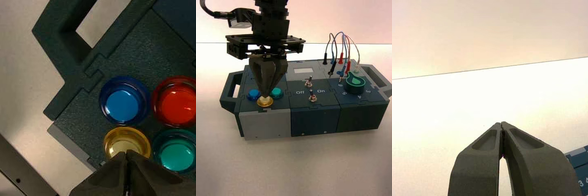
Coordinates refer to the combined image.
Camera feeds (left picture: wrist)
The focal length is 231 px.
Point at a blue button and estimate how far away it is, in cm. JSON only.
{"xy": [123, 105], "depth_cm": 14.2}
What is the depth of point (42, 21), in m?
0.143
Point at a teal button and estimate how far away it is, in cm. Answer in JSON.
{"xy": [177, 151], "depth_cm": 14.5}
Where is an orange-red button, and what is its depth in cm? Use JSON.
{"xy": [179, 103], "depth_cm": 13.3}
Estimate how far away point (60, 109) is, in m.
0.162
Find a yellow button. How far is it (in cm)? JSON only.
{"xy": [126, 142], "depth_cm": 15.2}
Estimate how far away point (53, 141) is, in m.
0.284
